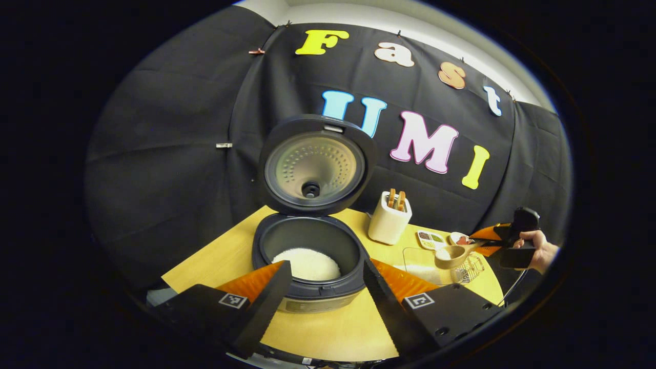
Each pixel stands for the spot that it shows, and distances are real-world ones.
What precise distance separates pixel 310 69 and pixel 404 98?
1.801ft

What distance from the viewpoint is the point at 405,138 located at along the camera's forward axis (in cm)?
73.4

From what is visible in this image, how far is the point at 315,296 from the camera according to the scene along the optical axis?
191 mm

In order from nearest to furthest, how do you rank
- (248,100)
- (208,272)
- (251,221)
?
(208,272) → (251,221) → (248,100)

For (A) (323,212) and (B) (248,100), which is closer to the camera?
(A) (323,212)

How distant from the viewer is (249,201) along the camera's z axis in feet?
3.02

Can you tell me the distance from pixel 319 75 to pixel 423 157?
0.75 m

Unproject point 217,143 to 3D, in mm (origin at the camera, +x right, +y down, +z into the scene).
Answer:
(-592, -269, 701)

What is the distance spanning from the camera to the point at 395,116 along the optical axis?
71.0cm

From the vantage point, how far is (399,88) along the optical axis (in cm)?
65.6

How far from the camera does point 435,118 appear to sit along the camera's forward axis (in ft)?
2.17

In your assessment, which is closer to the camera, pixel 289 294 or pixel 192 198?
pixel 289 294

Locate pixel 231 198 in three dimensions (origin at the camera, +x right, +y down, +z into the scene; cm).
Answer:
(-59.7, 7.1, 89.0)

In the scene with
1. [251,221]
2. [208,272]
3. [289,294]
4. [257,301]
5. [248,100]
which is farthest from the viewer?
[248,100]

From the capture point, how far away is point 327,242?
0.40 metres

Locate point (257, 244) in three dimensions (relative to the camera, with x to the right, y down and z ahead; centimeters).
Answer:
(-13.0, 11.8, 26.9)

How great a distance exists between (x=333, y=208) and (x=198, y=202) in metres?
0.74

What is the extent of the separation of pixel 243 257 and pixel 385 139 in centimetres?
81.5

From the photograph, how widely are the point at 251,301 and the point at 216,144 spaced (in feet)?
2.96

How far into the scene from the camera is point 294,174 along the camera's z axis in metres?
0.33

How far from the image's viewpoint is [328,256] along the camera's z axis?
0.40 m

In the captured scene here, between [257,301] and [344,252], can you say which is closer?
[257,301]

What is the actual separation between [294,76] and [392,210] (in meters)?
0.94
